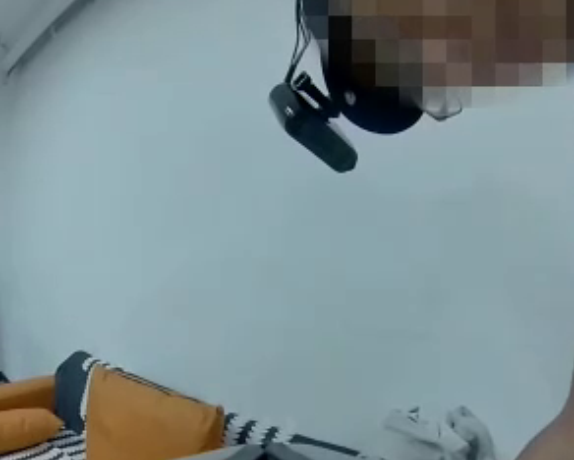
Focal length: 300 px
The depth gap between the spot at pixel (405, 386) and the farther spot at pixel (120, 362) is 368 mm.
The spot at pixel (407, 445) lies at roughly 503 mm from the camera.
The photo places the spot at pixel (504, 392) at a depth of 500 mm.
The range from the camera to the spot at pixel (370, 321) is 644 mm.
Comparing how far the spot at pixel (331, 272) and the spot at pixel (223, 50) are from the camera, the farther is the spot at pixel (223, 50).
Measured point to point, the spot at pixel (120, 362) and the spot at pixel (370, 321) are 933 mm apart.
